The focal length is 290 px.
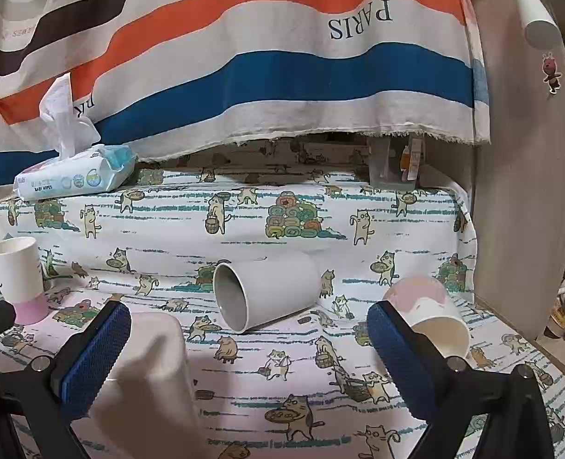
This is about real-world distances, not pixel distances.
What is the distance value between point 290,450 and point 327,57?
1.469ft

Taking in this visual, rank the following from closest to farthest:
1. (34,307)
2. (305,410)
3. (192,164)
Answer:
(305,410) < (34,307) < (192,164)

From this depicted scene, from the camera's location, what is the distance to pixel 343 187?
15.27 inches

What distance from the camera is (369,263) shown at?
16.13 inches

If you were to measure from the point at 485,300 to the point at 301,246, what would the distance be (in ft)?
1.019

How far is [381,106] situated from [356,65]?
0.085 meters

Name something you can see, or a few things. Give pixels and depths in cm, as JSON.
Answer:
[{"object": "pink-and-white cup", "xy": [431, 315], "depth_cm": 20.2}]

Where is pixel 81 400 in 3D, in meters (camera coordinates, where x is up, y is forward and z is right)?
(-0.051, 0.056, -0.056)

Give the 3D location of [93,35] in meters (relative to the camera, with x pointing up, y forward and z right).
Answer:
(0.350, 0.334, -0.328)

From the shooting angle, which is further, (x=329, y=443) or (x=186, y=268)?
(x=186, y=268)

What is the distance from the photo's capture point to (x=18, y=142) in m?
0.343

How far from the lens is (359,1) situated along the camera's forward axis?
29.3 cm

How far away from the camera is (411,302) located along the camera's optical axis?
0.232 m

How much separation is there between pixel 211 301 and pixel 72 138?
34.5cm

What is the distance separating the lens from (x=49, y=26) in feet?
0.876

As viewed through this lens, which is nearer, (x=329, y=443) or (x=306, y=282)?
(x=329, y=443)

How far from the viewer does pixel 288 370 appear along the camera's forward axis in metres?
0.249

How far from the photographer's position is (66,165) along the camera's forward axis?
0.328 meters
